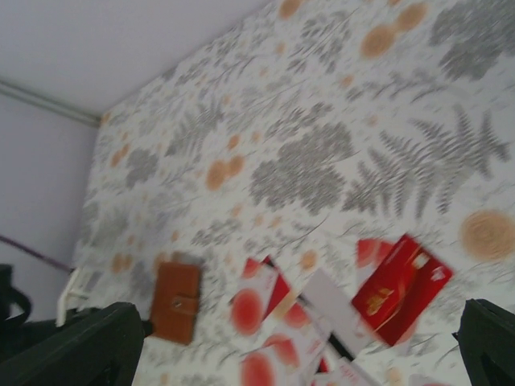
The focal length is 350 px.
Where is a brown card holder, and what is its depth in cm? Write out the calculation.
Location: (178, 285)
Edges: (169, 340), (183, 263)
Span in the image = √((183 − 169)² + (340 − 263)²) = 78 px
True span ≈ 10.3 cm
Distance from the camera = focal length × true span / span in the image = 350 × 10.3 / 78 = 46.2 cm
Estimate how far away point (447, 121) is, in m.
0.311
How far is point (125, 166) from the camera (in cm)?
70.4
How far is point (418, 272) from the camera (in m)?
0.294
